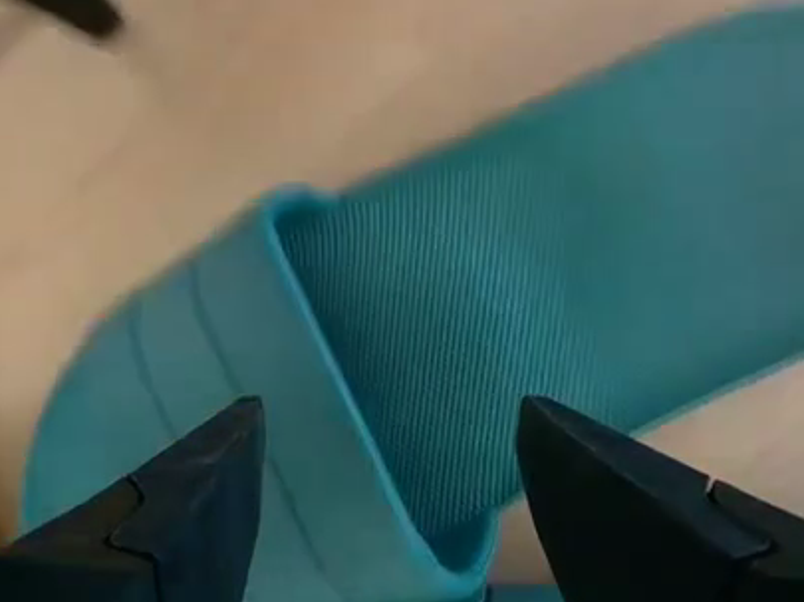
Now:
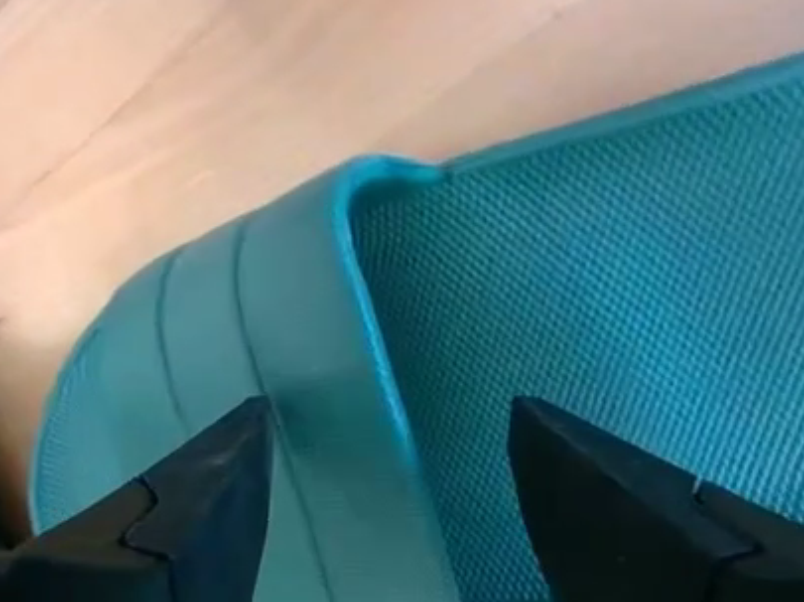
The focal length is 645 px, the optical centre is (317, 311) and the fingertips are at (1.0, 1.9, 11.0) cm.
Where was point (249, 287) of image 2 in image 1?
[211, 309]
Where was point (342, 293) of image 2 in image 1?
[286, 299]
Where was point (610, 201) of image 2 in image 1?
[475, 203]
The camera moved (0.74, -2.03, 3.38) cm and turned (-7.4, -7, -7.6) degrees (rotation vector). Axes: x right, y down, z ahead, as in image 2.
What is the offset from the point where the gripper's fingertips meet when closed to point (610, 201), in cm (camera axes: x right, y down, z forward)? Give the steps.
Match in image 1: (475, 203)
Lens distortion: small
With the camera's turn undone = (475, 203) rotated by (7.4, 7, 7.6) degrees = (587, 138)
Parallax in y = 138 - 201 = -63 px
Pixels from centre = 138 - 311 = -173 px
Depth = (focal length * move down - pixels from centre * move ahead) / parallax = (645 * (-2.03) - (-173) * 3.38) / (-63) = (-1309.35 - (-584.74)) / (-63) = -724.61 / (-63) = 11.5 cm
Right of the camera = (x - centre x) * depth / focal length = (610 - 317) * 11.5 / 645 = 5.2 cm
Down from the camera = (y - centre y) * depth / focal length = (201 - 311) * 11.5 / 645 = -2.0 cm
From the fingertips = (right, down, depth) - fingertips = (5.2, -2.0, 11.5) - (1.0, 1.9, 11.0) = (4.2, -3.9, 0.5) cm
If I closed now, would that point be between the fingertips? no
